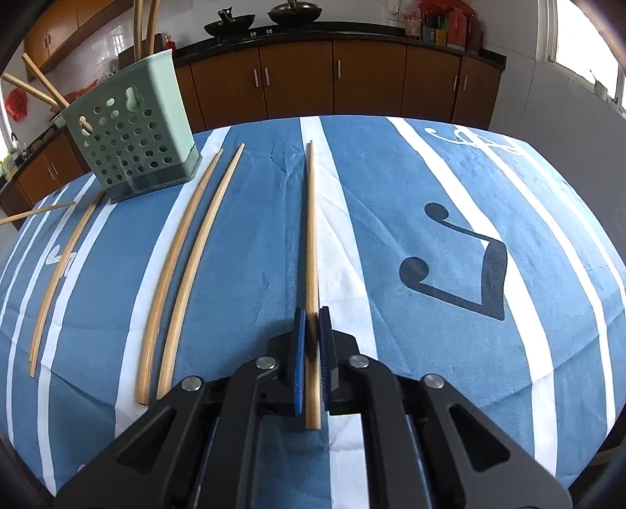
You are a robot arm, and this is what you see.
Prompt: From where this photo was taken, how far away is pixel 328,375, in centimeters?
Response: Around 7.5 centimeters.

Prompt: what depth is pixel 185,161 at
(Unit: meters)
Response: Around 0.208 meters.

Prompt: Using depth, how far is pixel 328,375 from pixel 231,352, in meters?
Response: Around 0.066 meters.

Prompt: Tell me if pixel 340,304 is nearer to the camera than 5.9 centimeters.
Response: Nope.

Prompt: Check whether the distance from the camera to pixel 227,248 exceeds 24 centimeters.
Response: Nope.

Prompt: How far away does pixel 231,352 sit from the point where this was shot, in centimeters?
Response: Around 11.7 centimeters.

